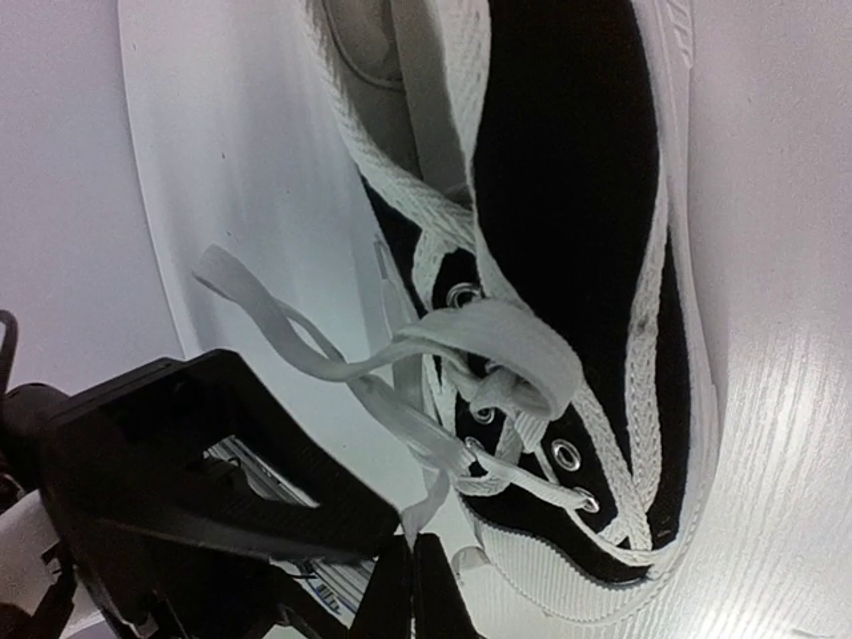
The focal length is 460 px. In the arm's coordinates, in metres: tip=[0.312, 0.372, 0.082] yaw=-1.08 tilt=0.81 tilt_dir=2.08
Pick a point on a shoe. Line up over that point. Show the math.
Shoe: at (575, 100)
Spot straight below the gripper: (516, 466)
Error right in the image ≈ 0.011 m
Error up in the image ≈ 0.091 m
Image right, in the arm's axes = (cos(yaw), sin(yaw)) = (cos(-1.08), sin(-1.08)) = (0.471, -0.882)
Image up, in the arm's axes = (-sin(yaw), cos(yaw)) = (0.882, 0.471)
Move = error right × image right + error up × image up = 0.011 × (0.471, -0.882) + 0.091 × (0.882, 0.471) = (0.085, 0.033) m
Target = tip + move = (0.312, 0.372) + (0.085, 0.033) = (0.397, 0.405) m
Length of the move = √(0.085² + 0.033²) = 0.091 m
Lined up already (within 0.02 m)? 0.091 ≥ 0.02, so no
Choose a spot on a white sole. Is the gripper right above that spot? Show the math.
White sole: at (530, 565)
Spot straight below the gripper: (516, 466)
Error right in the image ≈ 0.009 m
Error up in the image ≈ -0.050 m
Image right, in the arm's axes = (cos(yaw), sin(yaw)) = (cos(-1.08), sin(-1.08)) = (0.471, -0.882)
Image up, in the arm's axes = (-sin(yaw), cos(yaw)) = (0.882, 0.471)
Move = error right × image right + error up × image up = 0.009 × (0.471, -0.882) + (-0.050) × (0.882, 0.471) = (-0.040, -0.031) m
Target = tip + move = (0.312, 0.372) + (-0.040, -0.031) = (0.272, 0.341) m
Length of the move = √((-0.040)² + (-0.031)²) = 0.051 m
Lined up (within 0.02 m)? 0.051 ≥ 0.02, so no
